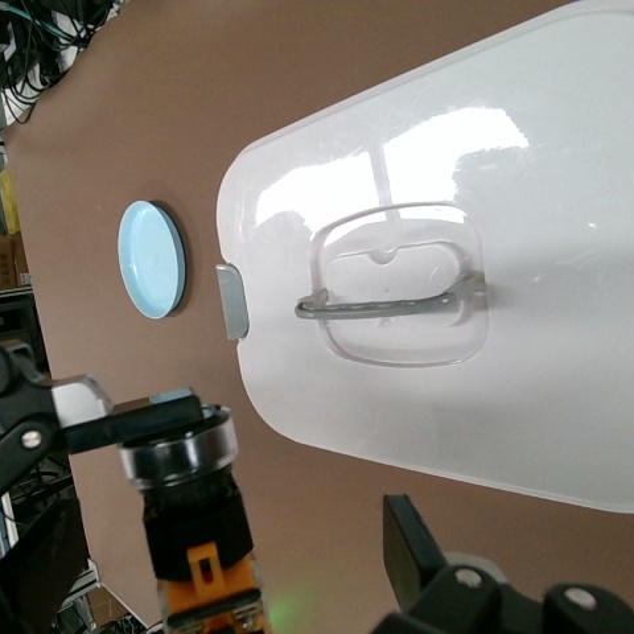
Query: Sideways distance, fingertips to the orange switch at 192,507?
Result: Left: 1.1 centimetres
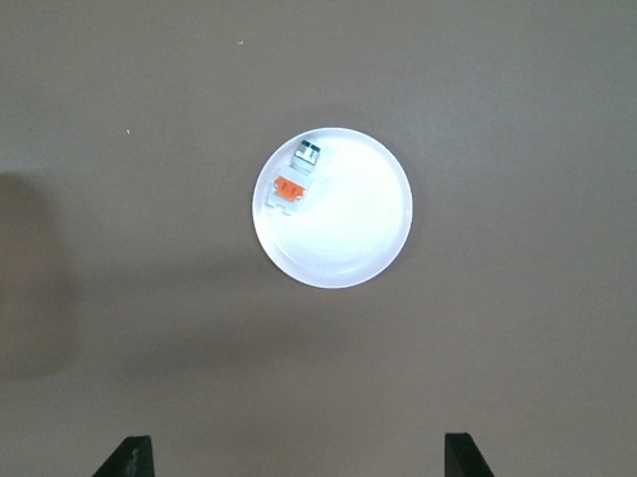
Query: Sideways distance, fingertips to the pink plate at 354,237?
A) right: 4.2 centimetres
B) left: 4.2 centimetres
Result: A)
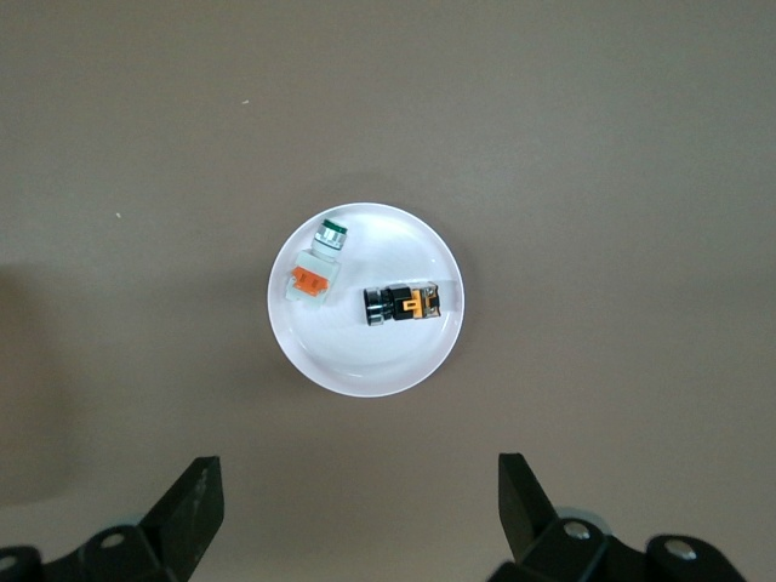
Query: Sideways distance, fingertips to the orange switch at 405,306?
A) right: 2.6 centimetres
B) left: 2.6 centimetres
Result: A)
